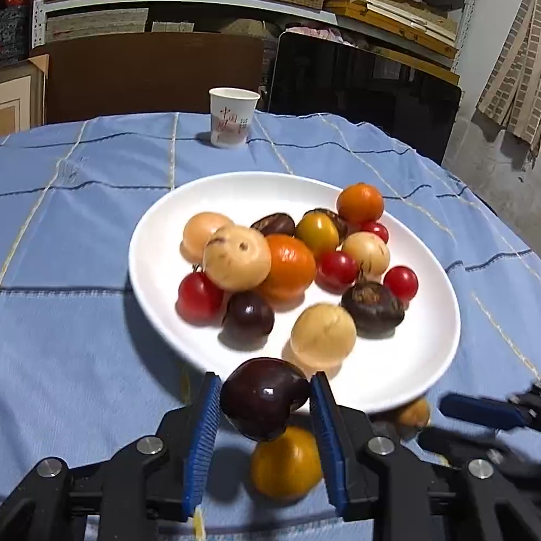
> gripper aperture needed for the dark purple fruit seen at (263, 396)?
About 2.6 cm across.
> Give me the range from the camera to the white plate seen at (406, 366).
21.7 cm or so.
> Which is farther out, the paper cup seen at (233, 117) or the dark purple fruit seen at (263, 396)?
That would be the paper cup.
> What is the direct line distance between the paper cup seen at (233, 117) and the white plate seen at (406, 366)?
Just about 38.8 cm.
